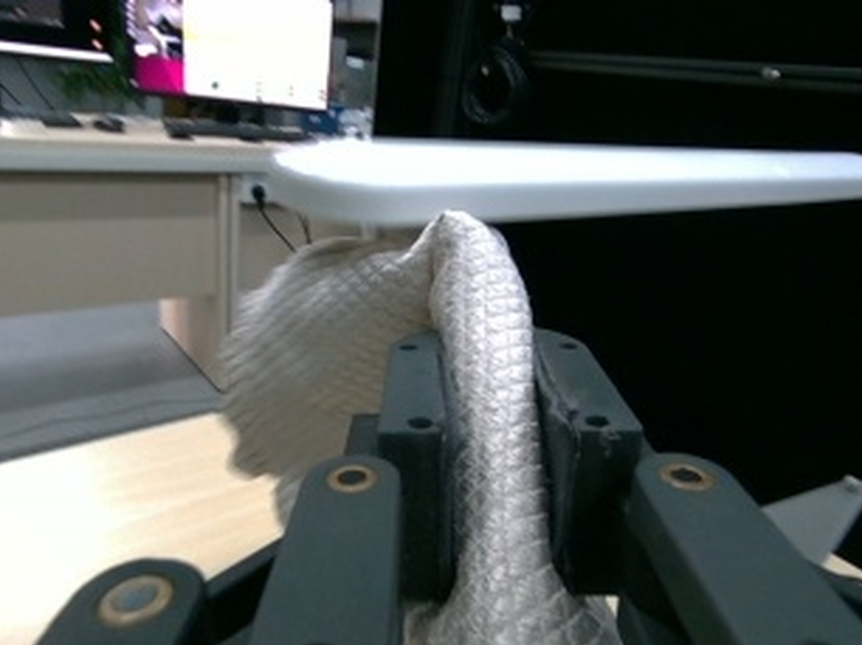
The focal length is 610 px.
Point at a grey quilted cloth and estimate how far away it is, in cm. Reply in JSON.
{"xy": [438, 266], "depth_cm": 11.8}
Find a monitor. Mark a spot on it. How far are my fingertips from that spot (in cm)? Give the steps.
Where the fingertips would meet: at (486, 378), depth ≈ 11.4 cm
Monitor: at (218, 49), depth ≈ 183.6 cm
Ahead = object depth − fingertip depth = 183.6 − 11.4 = 172.2 cm
Right of the fingertips ≈ -66.5 cm
Down from the fingertips ≈ -88.3 cm
Straight-line distance = √(ahead² + right² + down²) = √(172.2² + (-66.5)² + (-88.3)²) = 204.6 cm
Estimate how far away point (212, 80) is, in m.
1.864
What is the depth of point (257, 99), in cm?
194.7
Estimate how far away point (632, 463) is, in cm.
7.7
